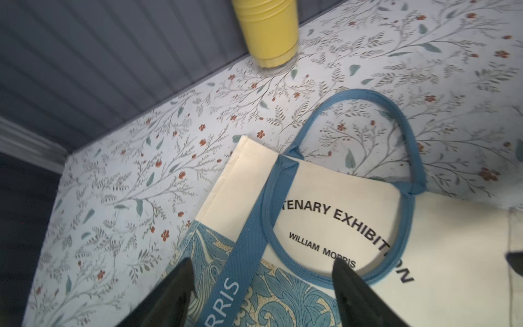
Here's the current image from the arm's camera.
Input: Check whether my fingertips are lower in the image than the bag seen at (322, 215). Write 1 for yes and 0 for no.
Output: 1.
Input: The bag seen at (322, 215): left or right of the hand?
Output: I'm going with right.
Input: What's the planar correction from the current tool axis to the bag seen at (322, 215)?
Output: It's 8.4 centimeters to the right and 8.6 centimeters down in the gripper's frame.
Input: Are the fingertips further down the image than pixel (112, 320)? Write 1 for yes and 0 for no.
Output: 0.
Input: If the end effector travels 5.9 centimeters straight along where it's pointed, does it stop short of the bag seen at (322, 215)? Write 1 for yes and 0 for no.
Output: 1
